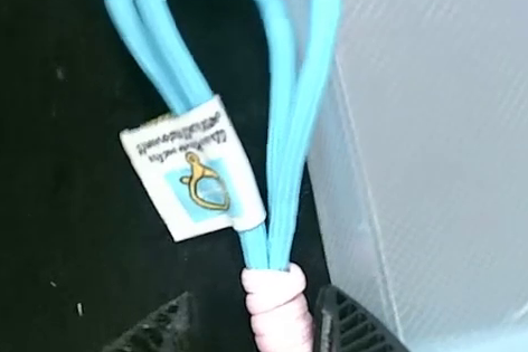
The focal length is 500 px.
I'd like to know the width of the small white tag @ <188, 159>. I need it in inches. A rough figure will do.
I'd estimate 1 inch.
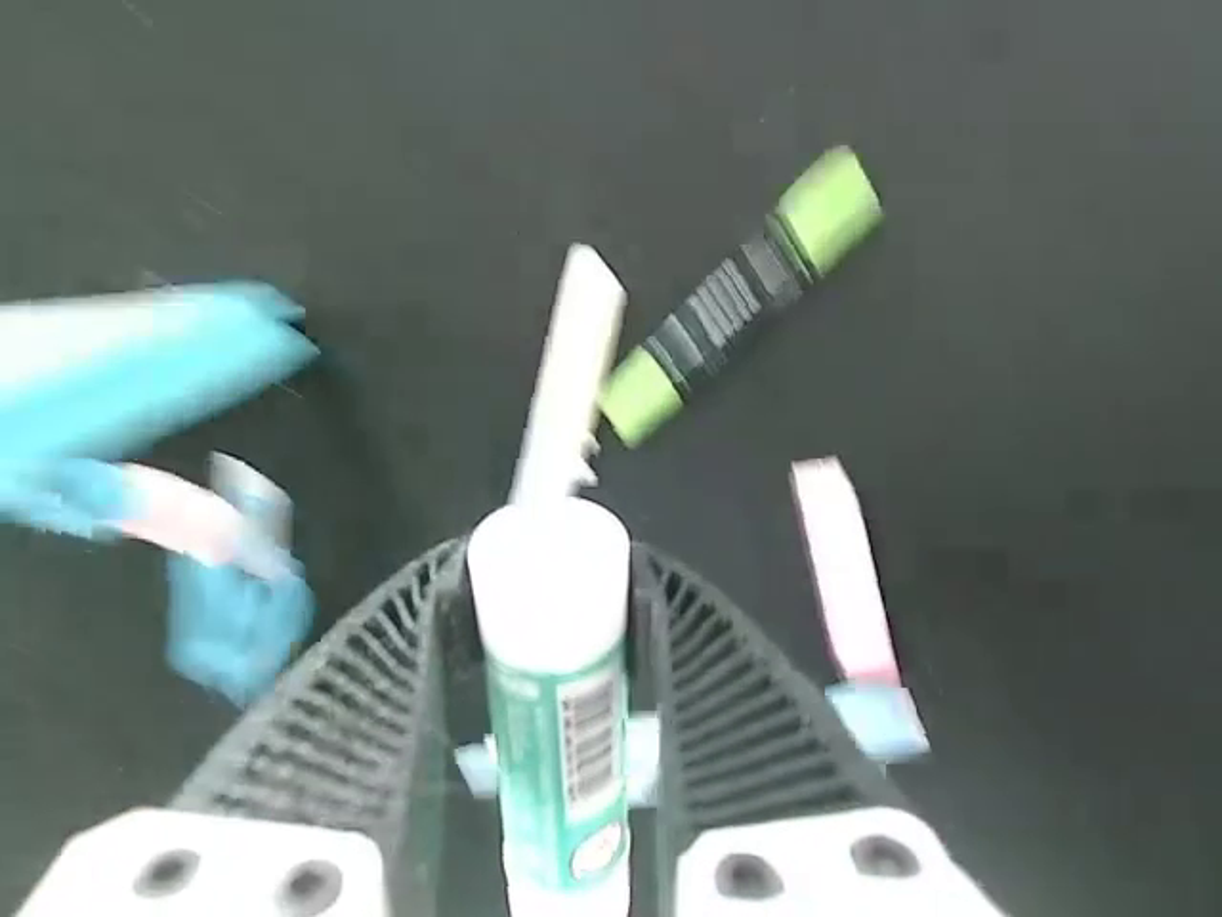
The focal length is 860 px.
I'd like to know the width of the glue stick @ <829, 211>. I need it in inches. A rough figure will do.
I'd estimate 1 inch.
